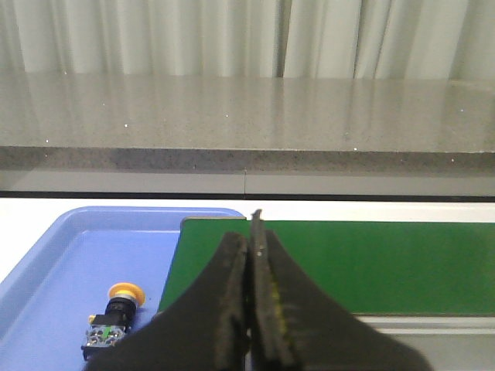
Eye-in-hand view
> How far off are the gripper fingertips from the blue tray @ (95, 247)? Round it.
17 inches
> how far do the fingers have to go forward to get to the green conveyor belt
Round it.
9 inches
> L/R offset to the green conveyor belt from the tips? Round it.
Right: 5 inches
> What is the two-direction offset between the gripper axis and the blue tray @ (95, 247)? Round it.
Left: 8 inches and down: 8 inches
